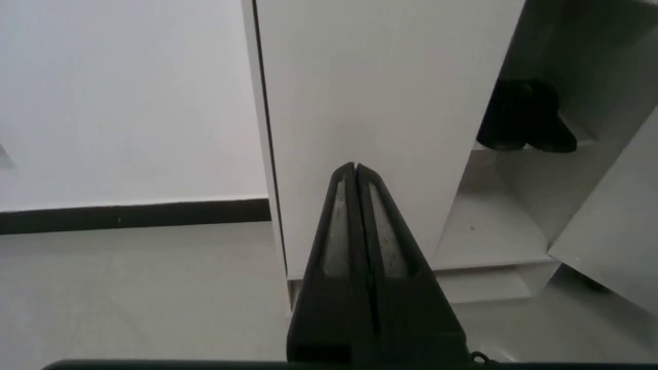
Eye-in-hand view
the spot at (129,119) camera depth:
674 millimeters
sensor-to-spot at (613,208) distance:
514 millimeters
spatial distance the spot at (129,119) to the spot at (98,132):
76 millimeters
